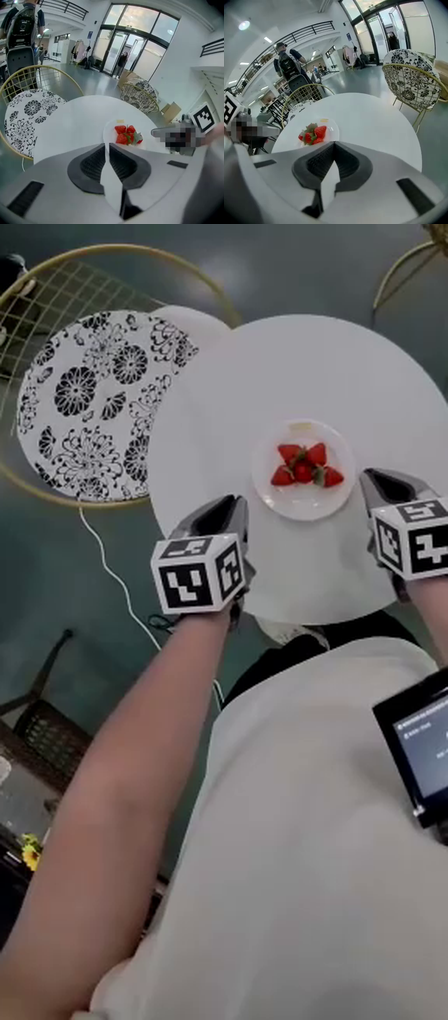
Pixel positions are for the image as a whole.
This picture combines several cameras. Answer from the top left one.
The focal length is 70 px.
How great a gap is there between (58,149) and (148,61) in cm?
381.8

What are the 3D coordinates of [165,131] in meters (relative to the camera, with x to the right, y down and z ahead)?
(0.161, 0.056, 0.166)

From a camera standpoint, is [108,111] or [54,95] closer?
[108,111]

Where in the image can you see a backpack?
[24, 26]

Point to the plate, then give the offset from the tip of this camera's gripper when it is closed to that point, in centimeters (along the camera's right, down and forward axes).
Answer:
[112,127], offset (0.3, 0.4, 12.1)

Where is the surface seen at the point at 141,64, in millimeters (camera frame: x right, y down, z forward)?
(1440, -2241, 2642)

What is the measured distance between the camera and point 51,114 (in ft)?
0.519

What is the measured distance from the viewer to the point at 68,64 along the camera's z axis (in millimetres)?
3125

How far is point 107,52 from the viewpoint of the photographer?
9.389 ft

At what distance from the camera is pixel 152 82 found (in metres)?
2.698

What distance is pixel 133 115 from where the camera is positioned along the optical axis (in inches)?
13.33

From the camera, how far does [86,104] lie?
0.258m

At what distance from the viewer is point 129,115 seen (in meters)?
0.323

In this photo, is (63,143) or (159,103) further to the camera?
(159,103)

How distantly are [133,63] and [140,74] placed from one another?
0.665 m

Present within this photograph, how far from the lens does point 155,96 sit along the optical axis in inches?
20.11

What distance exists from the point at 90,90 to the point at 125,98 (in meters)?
1.491

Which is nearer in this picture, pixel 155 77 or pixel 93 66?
pixel 155 77

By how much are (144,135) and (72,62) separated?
5066mm
